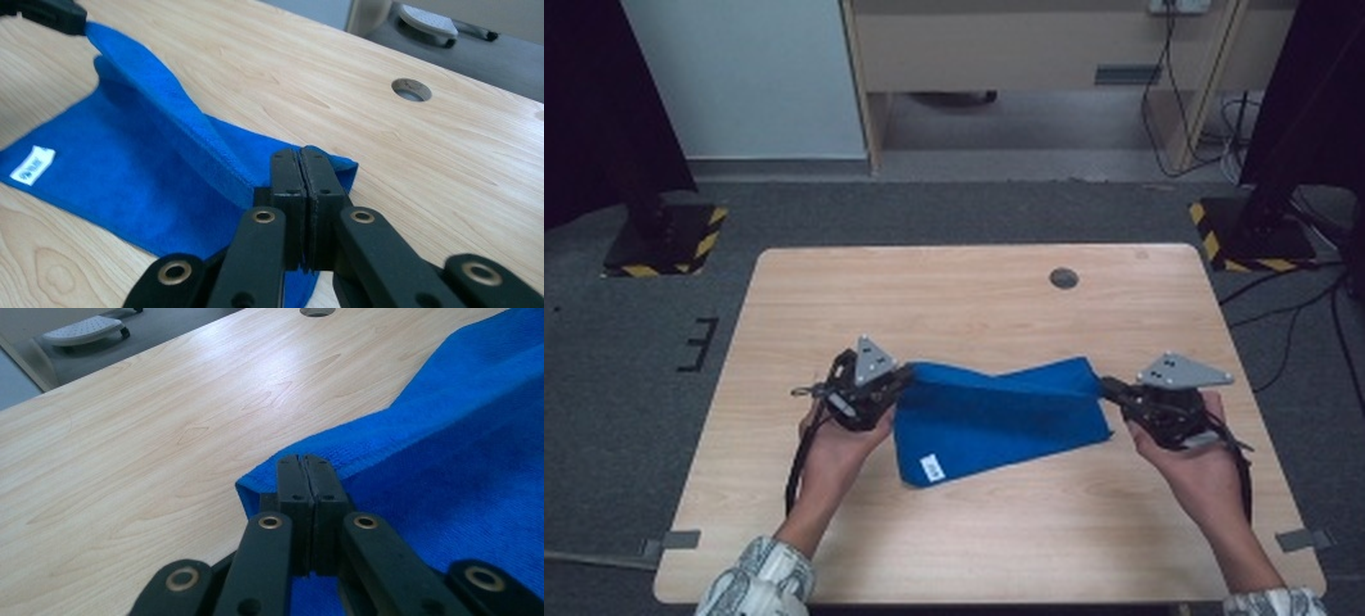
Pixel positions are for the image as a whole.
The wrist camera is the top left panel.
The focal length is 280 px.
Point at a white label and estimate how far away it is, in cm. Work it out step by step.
Pixel: (32, 166)
Opposite edges: (20, 182), (46, 149)
Apparent size = √((46 − 20)² + (182 − 149)²) = 42 px
Physical size ≈ 3.6 cm
Depth = focal length × physical size / apparent size = 280 × 3.6 / 42 = 24.0 cm
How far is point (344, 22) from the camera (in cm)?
145.8
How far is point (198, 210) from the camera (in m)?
0.225
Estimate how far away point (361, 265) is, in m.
0.057
